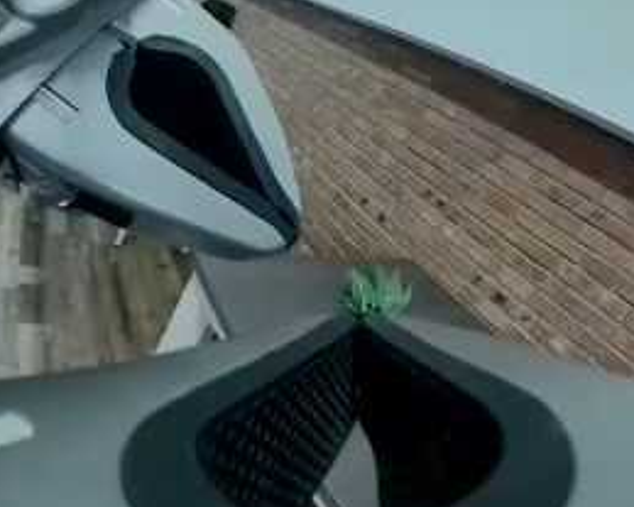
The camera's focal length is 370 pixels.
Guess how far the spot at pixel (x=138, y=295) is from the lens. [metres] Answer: About 1.49 m
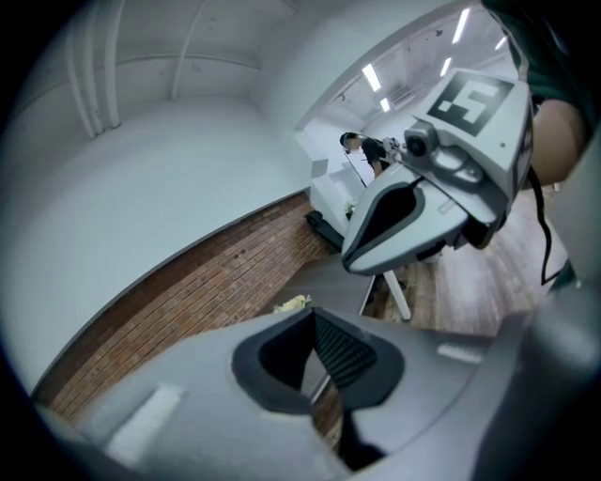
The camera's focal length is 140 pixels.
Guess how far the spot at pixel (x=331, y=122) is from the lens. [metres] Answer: About 3.03 m
